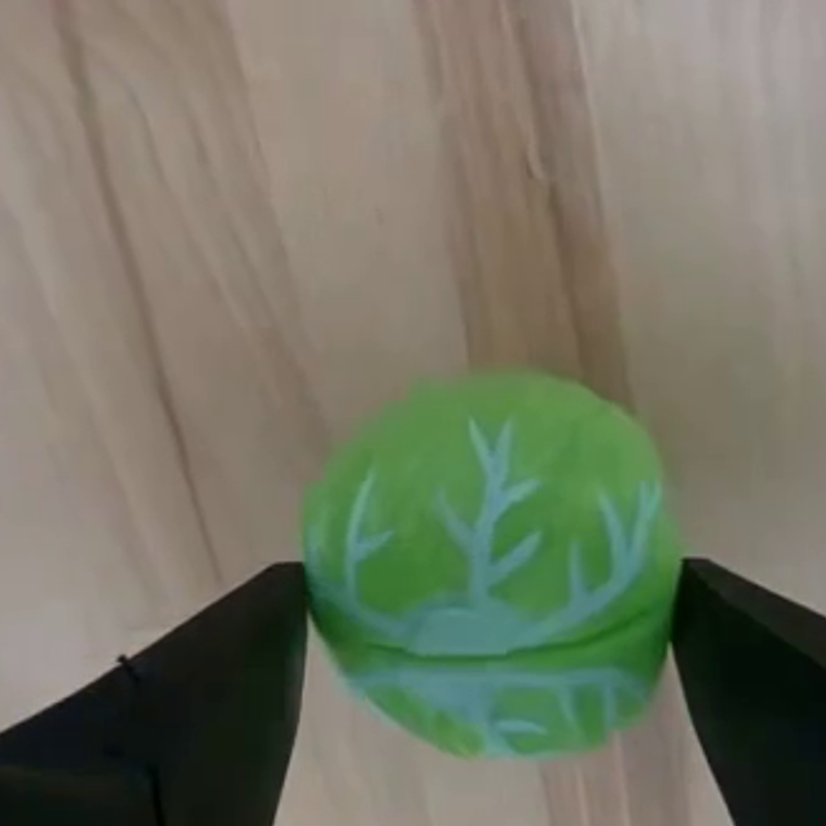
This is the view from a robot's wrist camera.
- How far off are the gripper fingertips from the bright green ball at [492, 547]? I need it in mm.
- About 19mm
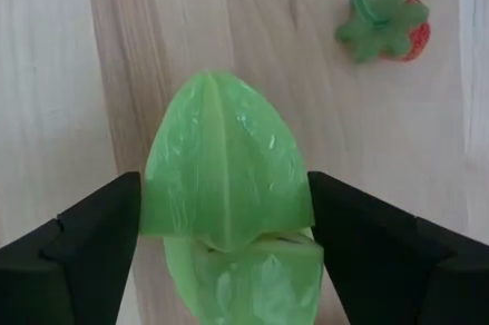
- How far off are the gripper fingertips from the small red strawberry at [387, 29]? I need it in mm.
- About 76mm
